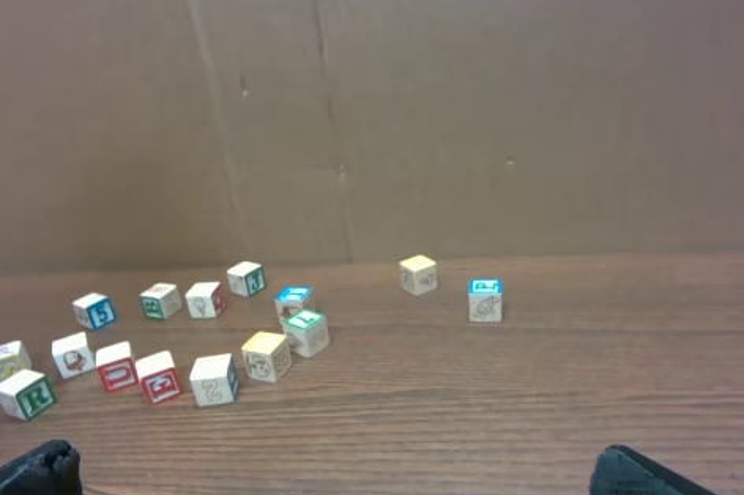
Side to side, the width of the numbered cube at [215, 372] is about 1.4 inches.
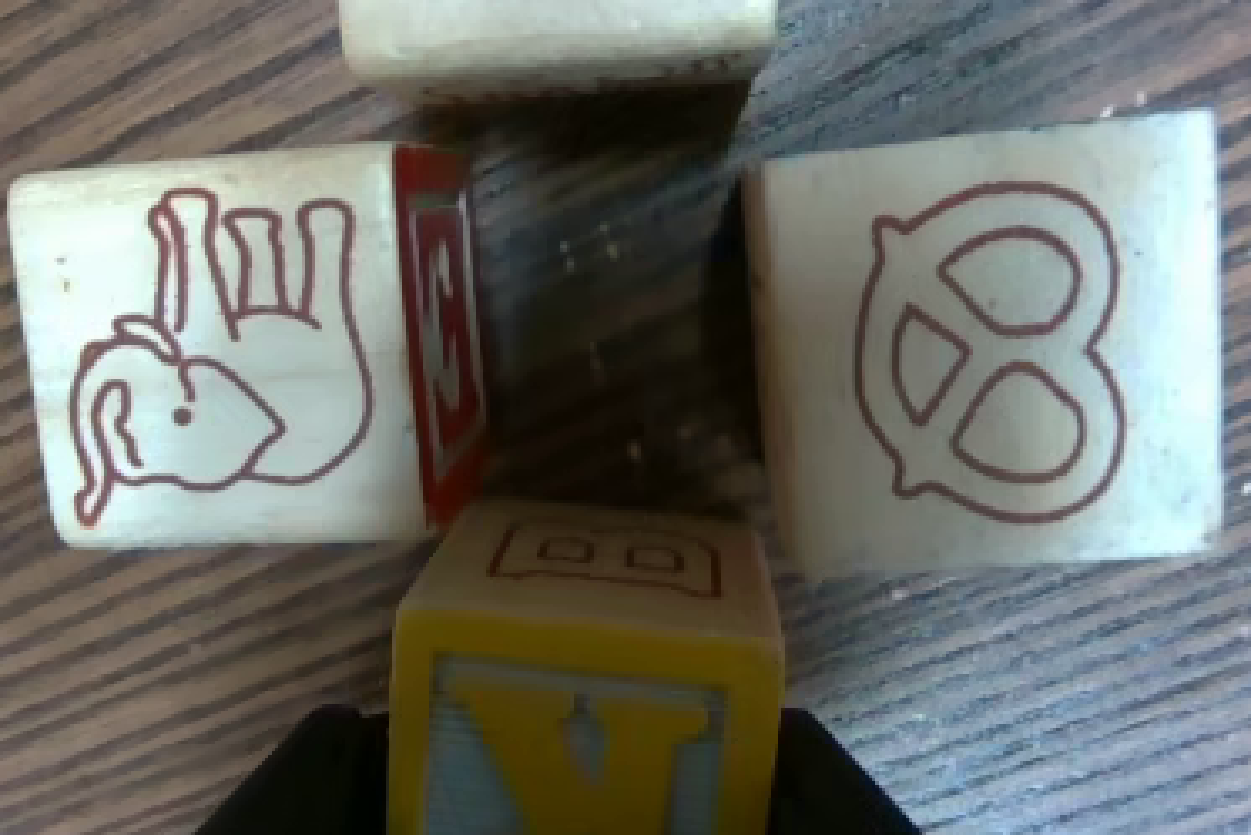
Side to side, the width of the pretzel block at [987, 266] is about 1.2 inches.
